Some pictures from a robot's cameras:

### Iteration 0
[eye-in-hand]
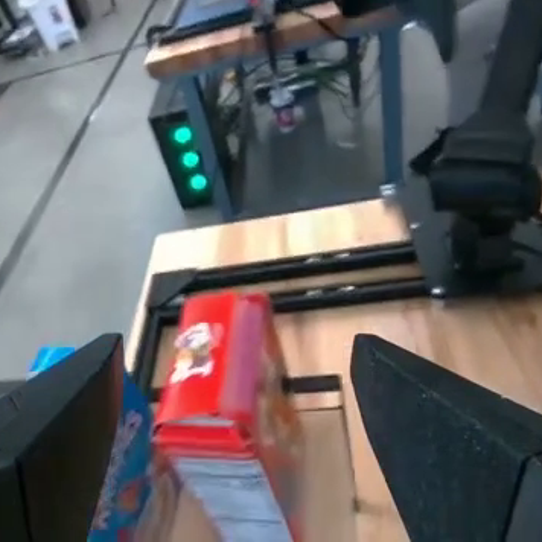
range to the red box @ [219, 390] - 18.8 centimetres

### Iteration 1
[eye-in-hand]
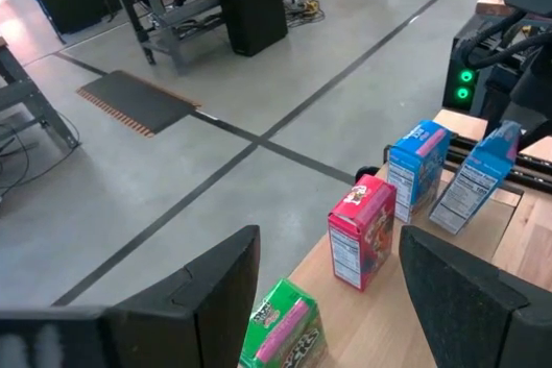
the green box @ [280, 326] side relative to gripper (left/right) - left

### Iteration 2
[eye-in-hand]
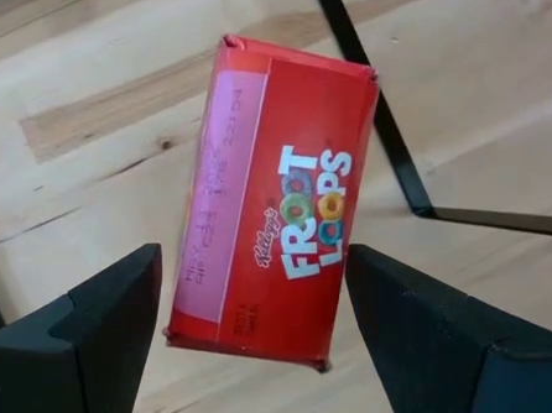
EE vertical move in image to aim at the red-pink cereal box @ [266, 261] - up
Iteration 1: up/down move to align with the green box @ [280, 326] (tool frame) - 14.0 centimetres down

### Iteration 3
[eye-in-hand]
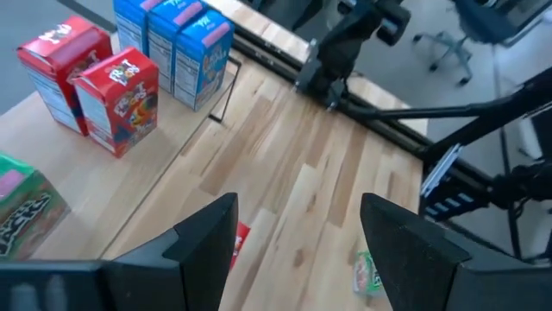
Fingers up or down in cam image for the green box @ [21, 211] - down
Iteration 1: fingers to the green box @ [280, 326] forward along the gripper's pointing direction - 11.2 centimetres
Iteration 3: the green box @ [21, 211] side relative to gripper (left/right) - left
